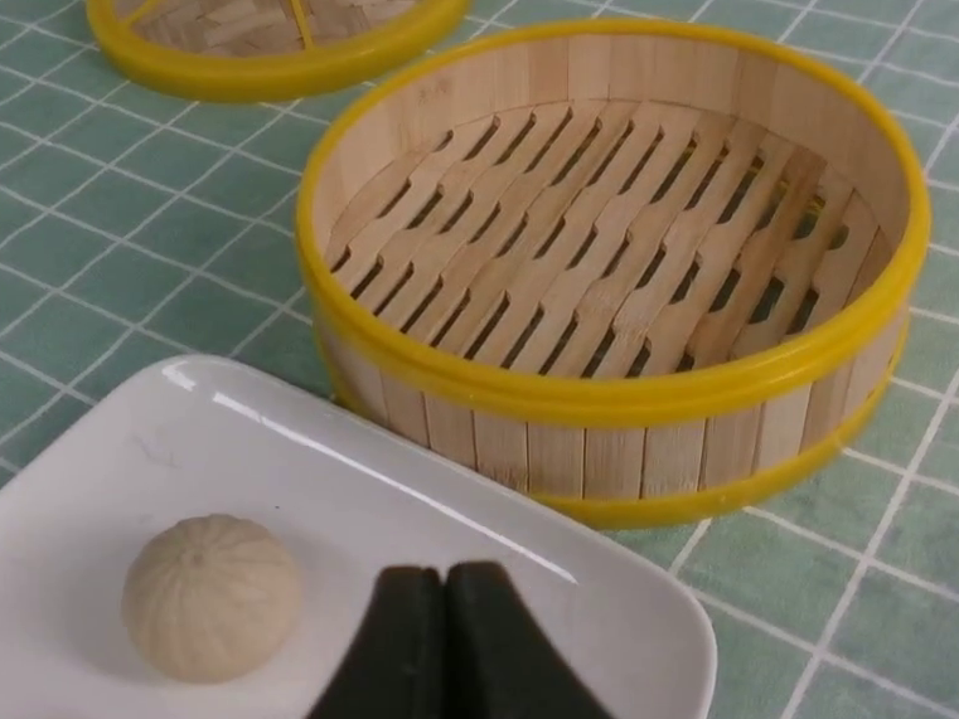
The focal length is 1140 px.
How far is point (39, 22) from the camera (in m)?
0.67
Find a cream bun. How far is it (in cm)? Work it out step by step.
Location: (211, 596)
Edges: (148, 666), (270, 533)
Size in the image = √((270 − 148)² + (666 − 533)²) = 180 px
Physical size ≈ 5.2 cm
Distance from the camera = focal length × physical size / size in the image = 1140 × 5.2 / 180 = 32.9 cm
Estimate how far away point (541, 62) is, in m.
0.50
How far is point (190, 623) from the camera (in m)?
0.33
